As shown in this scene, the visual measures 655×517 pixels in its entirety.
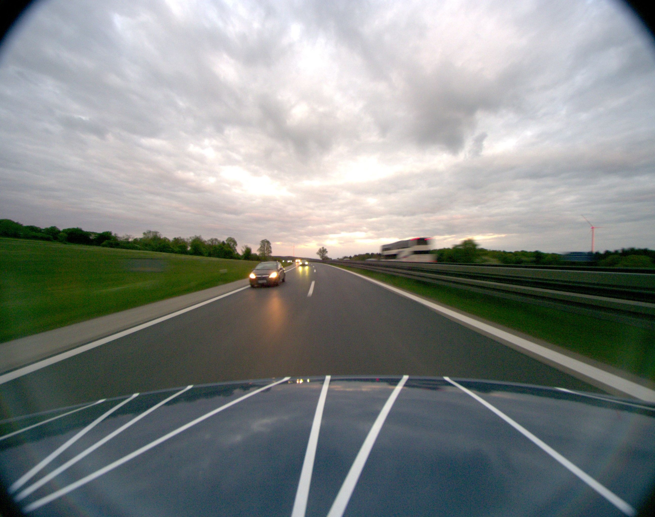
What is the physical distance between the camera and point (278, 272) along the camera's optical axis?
14.1m

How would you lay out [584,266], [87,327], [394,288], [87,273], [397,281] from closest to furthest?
[87,327], [394,288], [397,281], [584,266], [87,273]

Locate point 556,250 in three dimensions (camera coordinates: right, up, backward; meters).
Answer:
(19.21, 0.92, -19.39)

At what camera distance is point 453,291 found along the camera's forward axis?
24.1 ft

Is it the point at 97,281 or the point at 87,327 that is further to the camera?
the point at 97,281

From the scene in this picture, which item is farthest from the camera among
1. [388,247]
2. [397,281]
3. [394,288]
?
[388,247]

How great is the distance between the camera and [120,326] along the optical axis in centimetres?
626

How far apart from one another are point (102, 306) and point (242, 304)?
4.86m

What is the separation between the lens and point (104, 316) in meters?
7.22

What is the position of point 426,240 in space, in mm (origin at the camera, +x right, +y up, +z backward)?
(11007, 2283, -25938)

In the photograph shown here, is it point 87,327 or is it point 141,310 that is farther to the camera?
point 141,310

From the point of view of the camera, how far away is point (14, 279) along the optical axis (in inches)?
613

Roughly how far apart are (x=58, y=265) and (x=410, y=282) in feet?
115

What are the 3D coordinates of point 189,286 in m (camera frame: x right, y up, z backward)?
(-7.66, -1.40, -12.69)

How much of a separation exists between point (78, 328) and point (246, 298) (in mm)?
5118

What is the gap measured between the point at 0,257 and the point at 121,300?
36.4 m

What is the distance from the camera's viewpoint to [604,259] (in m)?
17.5

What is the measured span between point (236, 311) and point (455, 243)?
36.8 metres

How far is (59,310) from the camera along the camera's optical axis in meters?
7.16

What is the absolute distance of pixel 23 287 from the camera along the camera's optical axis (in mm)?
13760

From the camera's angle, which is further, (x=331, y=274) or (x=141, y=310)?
(x=331, y=274)

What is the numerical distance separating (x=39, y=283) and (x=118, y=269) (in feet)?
29.8

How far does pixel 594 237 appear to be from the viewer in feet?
58.2
